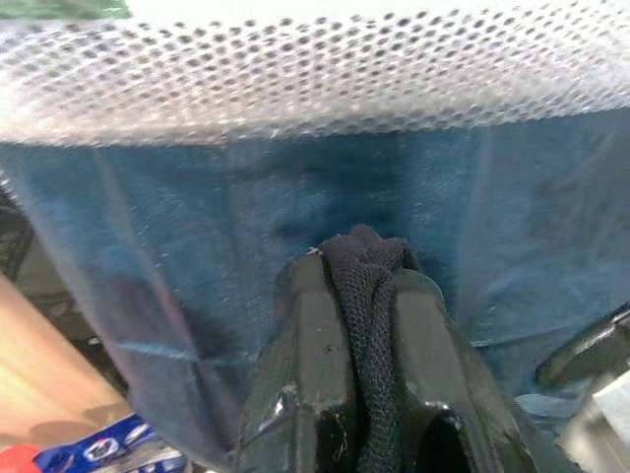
Camera-to-spot at pixel (142,317) range? Round it. Write numbers in words. Answer: Thirty-three centimetres.
Checking: how far is the spot at pixel (399,156) from the spot at pixel (475,278)? Round it. Write numbers in words. Answer: Fourteen centimetres.
Please give distance of the spot at pixel (538,139) from the spot at pixel (130,427). Round it. Write numbers in words. Answer: Sixty-four centimetres.
Distance, the spot at pixel (160,177) to the spot at pixel (142,317)? Round it. Write numbers in words. Answer: Fourteen centimetres.
What's the camera's distance to the spot at pixel (399,156)? Round it. Write numbers in words. Answer: Twenty-five centimetres.
